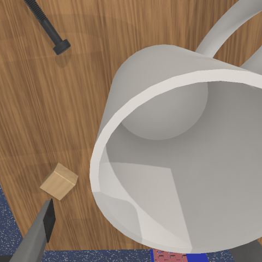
* **the block lateral offset from jaws:** Left: 2 inches
* **up/down move to align with the bolt (tool frame):** Up: 4 inches
* **the bolt forward separation from the fingertips along the gripper's axis:** 2 inches
* **the bolt lateral offset from the jaws:** Left: 2 inches
* **end effector approach offset of the block:** 2 inches
* **the mug left/right of gripper:** Right
